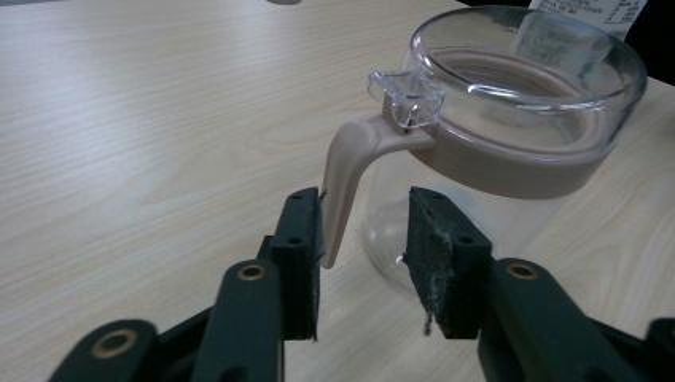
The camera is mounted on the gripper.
* **the point at column 585, row 18 z-depth:** 0.22 m
* **the beige handle at column 346, row 183 z-depth:** 0.11 m
* **the point at column 370, row 276 z-depth:** 0.18 m
* **the point at column 231, row 250 z-depth:** 0.18 m
* **the point at column 279, row 38 z-depth:** 0.37 m
* **the point at column 591, row 147 z-depth:** 0.11 m
